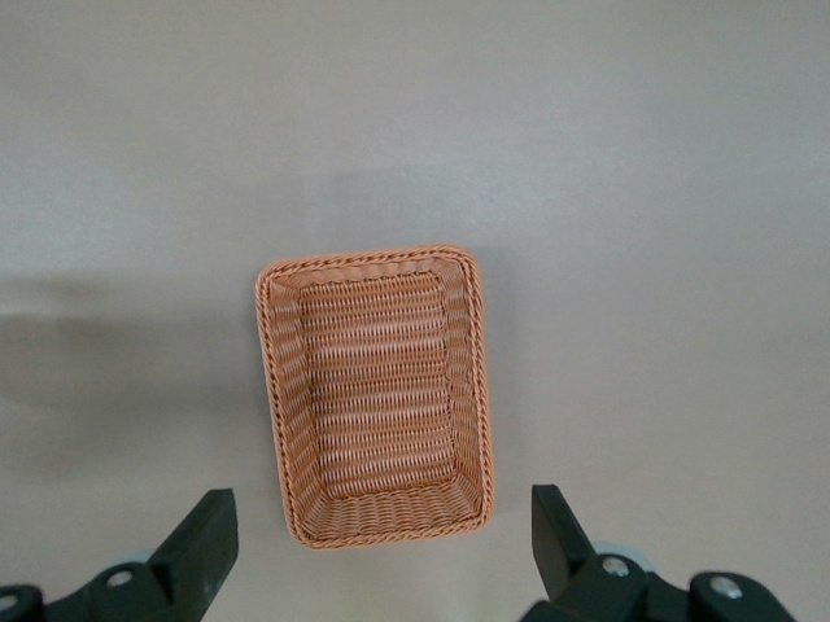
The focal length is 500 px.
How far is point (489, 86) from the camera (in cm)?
56.7
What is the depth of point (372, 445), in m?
0.618
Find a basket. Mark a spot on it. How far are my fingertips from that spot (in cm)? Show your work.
Where the fingertips would meet: pixel (385, 495), depth ≈ 16.4 cm
Basket: pixel (372, 336), depth ≈ 59.8 cm
Forward = object depth - fingertip depth = 59.8 - 16.4 = 43.4 cm
Right of the fingertips ≈ -4.3 cm
Down from the fingertips ≈ -3.2 cm
Distance = sqrt(forward^2 + right^2 + down^2) = sqrt(43.4^2 + (-4.3)^2 + (-3.2)^2) = 43.7 cm
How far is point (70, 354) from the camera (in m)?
0.589
